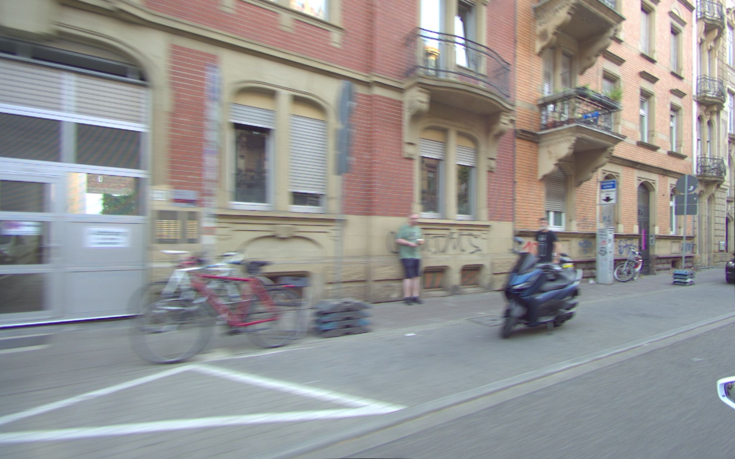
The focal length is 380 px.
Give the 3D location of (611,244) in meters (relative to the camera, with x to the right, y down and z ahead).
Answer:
(8.68, 0.41, 13.58)

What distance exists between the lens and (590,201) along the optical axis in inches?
488

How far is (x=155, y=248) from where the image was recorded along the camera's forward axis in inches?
225

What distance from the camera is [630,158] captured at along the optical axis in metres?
13.9

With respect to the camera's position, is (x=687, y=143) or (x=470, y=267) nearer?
(x=470, y=267)

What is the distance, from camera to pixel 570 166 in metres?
11.8

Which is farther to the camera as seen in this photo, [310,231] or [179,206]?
[310,231]

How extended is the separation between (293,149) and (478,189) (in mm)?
4862

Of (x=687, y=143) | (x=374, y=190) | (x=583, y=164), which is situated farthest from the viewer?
(x=687, y=143)

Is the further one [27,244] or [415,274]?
[27,244]

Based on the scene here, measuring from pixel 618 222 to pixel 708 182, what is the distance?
8.66m

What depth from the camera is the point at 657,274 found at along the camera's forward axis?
14.4m

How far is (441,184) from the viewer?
901 cm

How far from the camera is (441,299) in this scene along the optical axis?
7.89 meters

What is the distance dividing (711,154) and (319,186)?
21.8 meters

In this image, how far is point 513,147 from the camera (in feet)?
33.8

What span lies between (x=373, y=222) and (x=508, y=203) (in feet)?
14.4

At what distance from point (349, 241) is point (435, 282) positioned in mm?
2485

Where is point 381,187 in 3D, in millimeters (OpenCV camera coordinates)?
(234, -897, 7820)

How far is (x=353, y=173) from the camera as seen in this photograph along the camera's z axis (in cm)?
761

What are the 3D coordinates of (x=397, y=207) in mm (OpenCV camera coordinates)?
(582, -504, 8046)

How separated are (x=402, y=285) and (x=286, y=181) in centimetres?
311

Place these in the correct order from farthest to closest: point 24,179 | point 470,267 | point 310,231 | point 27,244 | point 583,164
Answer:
point 27,244
point 583,164
point 470,267
point 310,231
point 24,179
